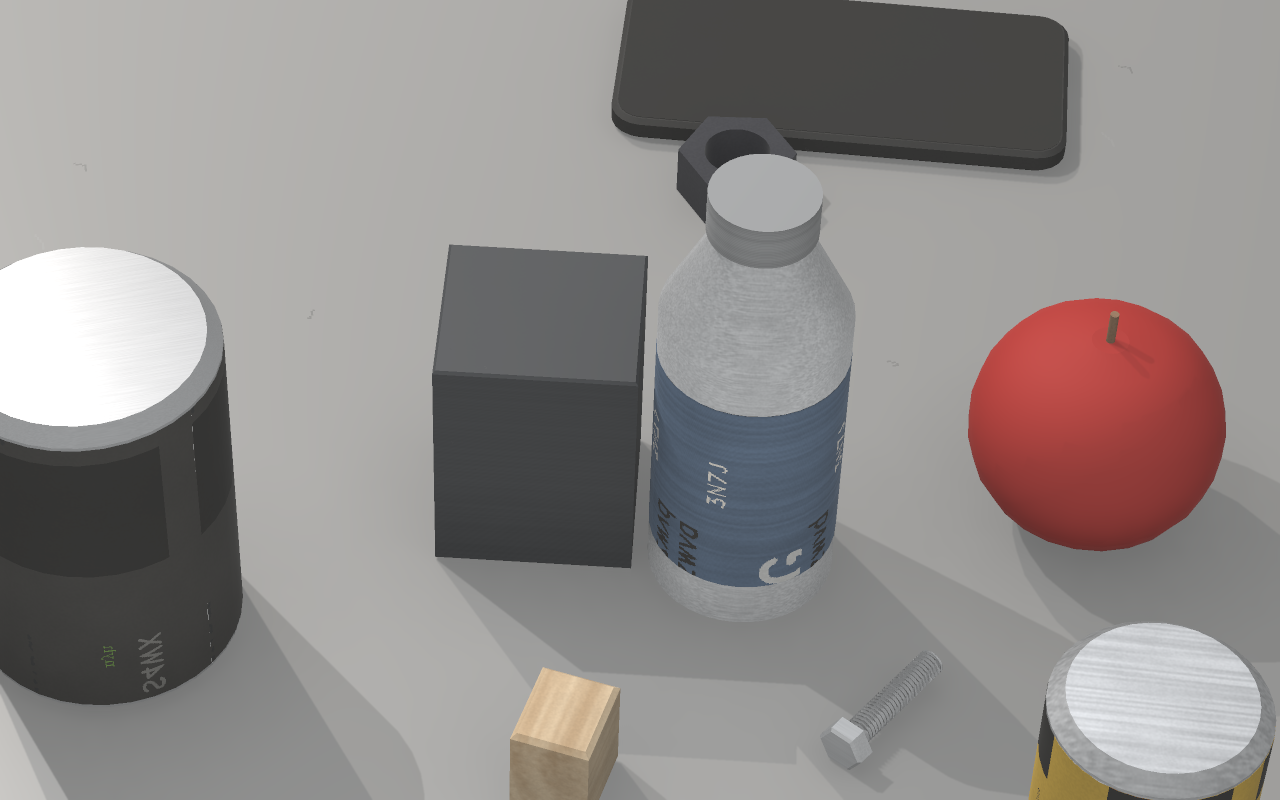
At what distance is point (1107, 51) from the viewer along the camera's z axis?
1214mm

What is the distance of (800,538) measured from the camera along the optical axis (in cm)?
101.8

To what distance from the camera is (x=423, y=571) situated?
104.6cm

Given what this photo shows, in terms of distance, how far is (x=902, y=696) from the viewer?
3.308 ft

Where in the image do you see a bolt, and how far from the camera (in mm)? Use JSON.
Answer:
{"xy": [878, 712], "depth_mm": 1003}

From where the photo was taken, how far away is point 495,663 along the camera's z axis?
3.357 ft

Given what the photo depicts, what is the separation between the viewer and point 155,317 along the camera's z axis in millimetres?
958

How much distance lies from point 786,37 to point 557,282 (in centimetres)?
21.2

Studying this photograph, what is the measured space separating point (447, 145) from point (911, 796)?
292mm

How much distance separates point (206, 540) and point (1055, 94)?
1.149 ft

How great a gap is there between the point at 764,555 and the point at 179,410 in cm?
17.5

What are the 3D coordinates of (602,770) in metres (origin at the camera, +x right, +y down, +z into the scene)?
(-0.010, 0.099, 0.983)

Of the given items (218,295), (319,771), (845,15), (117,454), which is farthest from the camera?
(845,15)

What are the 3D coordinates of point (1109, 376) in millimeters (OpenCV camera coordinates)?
(129, -6, 1016)

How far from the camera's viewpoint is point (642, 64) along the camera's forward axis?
1.191m

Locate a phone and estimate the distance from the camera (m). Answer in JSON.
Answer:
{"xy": [850, 77], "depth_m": 1.189}

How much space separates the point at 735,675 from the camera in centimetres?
102.3

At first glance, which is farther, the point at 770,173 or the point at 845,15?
the point at 845,15
